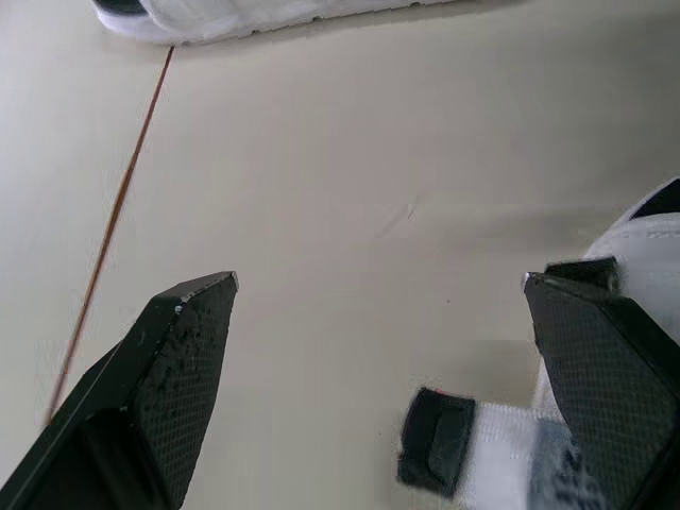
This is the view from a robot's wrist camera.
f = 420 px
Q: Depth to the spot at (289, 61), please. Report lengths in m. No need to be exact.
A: around 0.20m
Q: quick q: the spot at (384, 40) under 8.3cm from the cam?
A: no
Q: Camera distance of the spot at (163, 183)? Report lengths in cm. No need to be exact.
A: around 19cm
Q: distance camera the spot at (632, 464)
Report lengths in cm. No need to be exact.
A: around 6cm
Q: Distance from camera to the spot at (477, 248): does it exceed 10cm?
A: yes
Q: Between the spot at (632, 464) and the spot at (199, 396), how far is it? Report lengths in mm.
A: around 72mm
